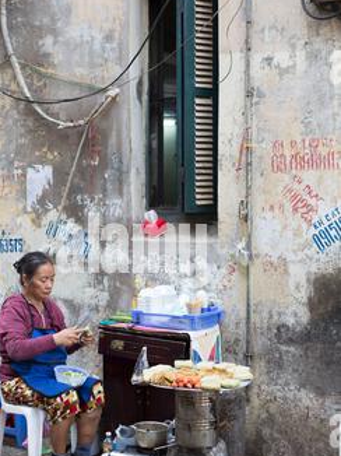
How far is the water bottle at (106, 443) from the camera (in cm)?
594.5
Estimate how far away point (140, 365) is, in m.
5.492
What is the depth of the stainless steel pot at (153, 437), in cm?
536.7
